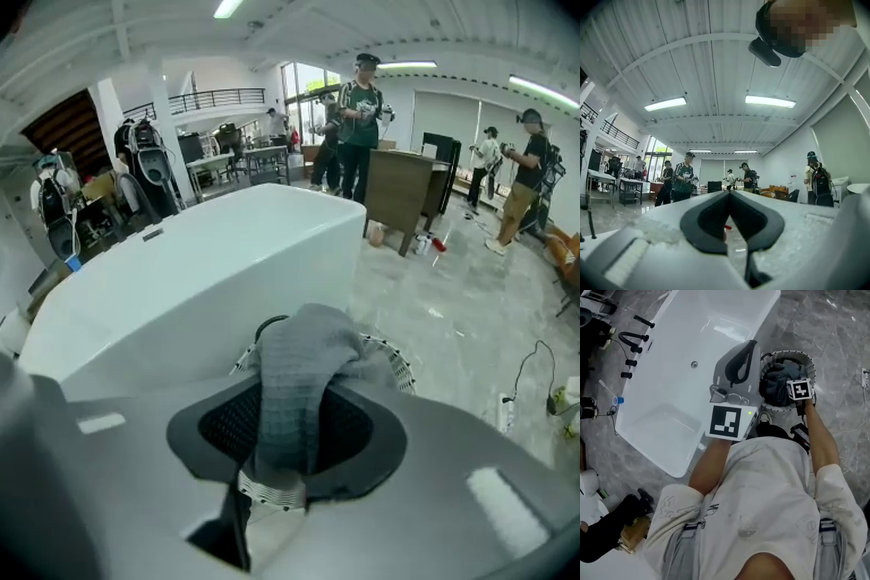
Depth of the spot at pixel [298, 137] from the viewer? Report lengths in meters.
5.510 m

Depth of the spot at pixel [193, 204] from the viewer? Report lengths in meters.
2.277 m

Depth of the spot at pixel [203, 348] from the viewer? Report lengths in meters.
0.378 m

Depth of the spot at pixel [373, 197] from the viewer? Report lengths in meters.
1.139 m

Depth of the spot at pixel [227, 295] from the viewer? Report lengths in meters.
0.350 m

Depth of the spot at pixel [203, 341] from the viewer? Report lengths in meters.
0.368 m

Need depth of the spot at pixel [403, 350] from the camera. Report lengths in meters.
0.752 m

